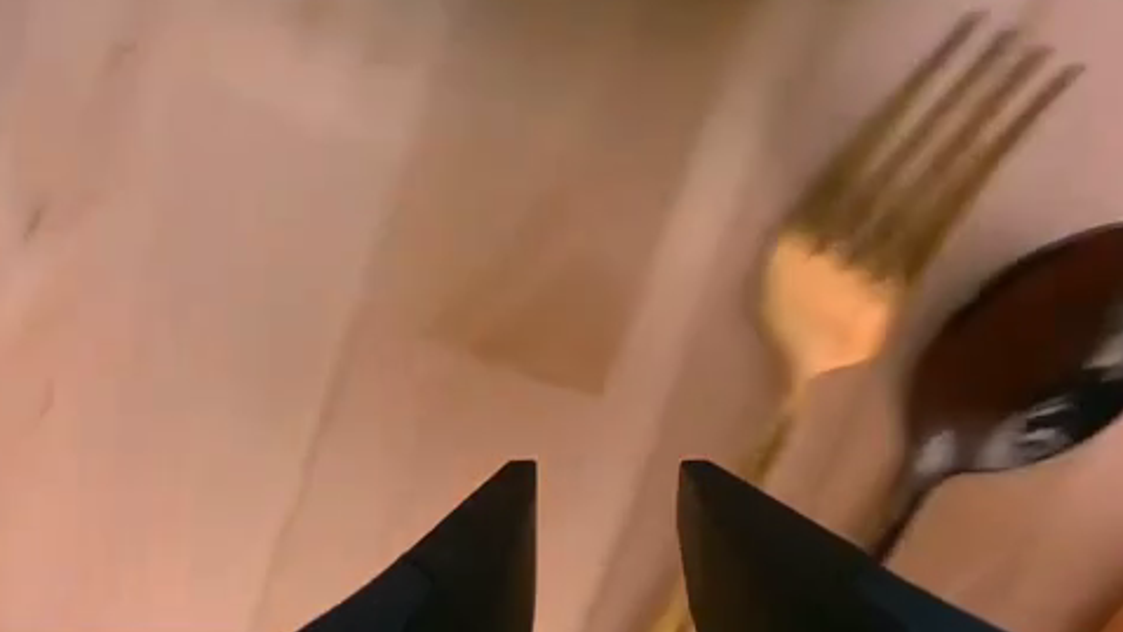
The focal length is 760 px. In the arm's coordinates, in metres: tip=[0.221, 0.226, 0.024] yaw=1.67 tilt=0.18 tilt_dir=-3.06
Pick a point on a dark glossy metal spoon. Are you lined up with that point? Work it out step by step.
Dark glossy metal spoon: at (1058, 362)
Spot straight below the gripper: (589, 430)
Error right in the picture ≈ 0.083 m
Error up in the picture ≈ 0.014 m
Picture right, in the arm's axes = (cos(yaw), sin(yaw)) = (cos(1.67), sin(1.67)) = (-0.099, 0.995)
Picture up, in the arm's axes = (-sin(yaw), cos(yaw)) = (-0.995, -0.099)
Move = error right × picture right + error up × picture up = 0.083 × (-0.099, 0.995) + 0.014 × (-0.995, -0.099) = (-0.022, 0.081) m
New position = tip + move = (0.221, 0.226) + (-0.022, 0.081) = (0.199, 0.307) m
Length of the move = √((-0.022)² + 0.081²) = 0.084 m
Lined up (within 0.02 m)? 0.084 ≥ 0.02, so no
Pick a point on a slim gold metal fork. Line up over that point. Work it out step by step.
Slim gold metal fork: at (837, 292)
Spot straight below the gripper: (589, 430)
Error right in the picture ≈ 0.045 m
Error up in the picture ≈ 0.026 m
Picture right, in the arm's axes = (cos(yaw), sin(yaw)) = (cos(1.67), sin(1.67)) = (-0.099, 0.995)
Picture up, in the arm's axes = (-sin(yaw), cos(yaw)) = (-0.995, -0.099)
Move = error right × picture right + error up × picture up = 0.045 × (-0.099, 0.995) + 0.026 × (-0.995, -0.099) = (-0.030, 0.042) m
New position = tip + move = (0.221, 0.226) + (-0.030, 0.042) = (0.191, 0.268) m
Length of the move = √((-0.030)² + 0.042²) = 0.052 m
Lined up to begin with (within 0.02 m)? 0.052 ≥ 0.02, so no
